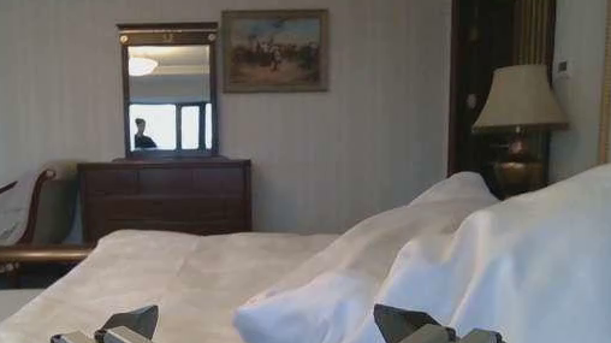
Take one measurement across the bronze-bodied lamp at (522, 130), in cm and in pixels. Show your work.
Physical size ≈ 59.4 cm
Edges: (497, 70), (542, 179)
Size in pixels = √((542 − 497)² + (179 − 70)²) = 118 px
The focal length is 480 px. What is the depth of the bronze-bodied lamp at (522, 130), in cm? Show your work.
Distance = focal length × physical size / size in pixels = 480 × 59.4 / 118 = 241.6 cm
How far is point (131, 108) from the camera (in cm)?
353.0
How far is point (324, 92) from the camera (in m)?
3.603
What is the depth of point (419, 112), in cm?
363.3
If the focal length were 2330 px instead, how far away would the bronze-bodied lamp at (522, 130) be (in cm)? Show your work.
Distance = focal length × physical size / size in pixels = 2330 × 59.4 / 118 = 1172.9 cm
